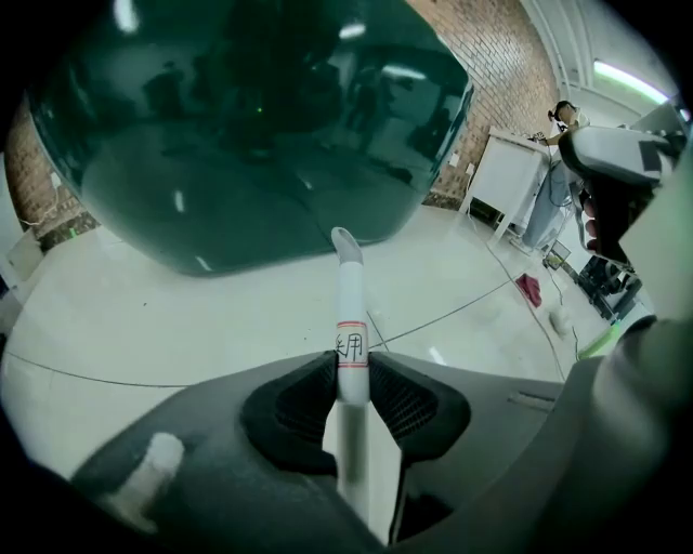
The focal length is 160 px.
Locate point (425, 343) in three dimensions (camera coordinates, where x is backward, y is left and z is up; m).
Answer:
(-0.306, -0.156, -0.145)

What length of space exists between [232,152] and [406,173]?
356mm

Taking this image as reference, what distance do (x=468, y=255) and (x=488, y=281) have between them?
16.7 centimetres

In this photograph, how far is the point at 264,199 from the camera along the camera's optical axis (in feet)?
0.780

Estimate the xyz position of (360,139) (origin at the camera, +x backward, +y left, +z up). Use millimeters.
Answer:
(-228, -17, 228)

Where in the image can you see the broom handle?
(349, 298)

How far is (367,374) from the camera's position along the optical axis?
0.349 ft

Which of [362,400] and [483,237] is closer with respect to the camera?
[362,400]

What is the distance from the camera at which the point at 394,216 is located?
46.1cm

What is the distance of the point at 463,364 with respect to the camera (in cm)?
27.6

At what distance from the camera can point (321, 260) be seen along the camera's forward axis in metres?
0.435

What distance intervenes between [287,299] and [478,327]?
0.476 metres

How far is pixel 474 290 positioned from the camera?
464mm

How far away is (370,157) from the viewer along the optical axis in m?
0.268

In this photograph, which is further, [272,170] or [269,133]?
[272,170]

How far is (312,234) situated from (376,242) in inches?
10.56

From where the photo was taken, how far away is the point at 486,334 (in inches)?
13.26

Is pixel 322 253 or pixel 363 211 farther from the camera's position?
pixel 322 253
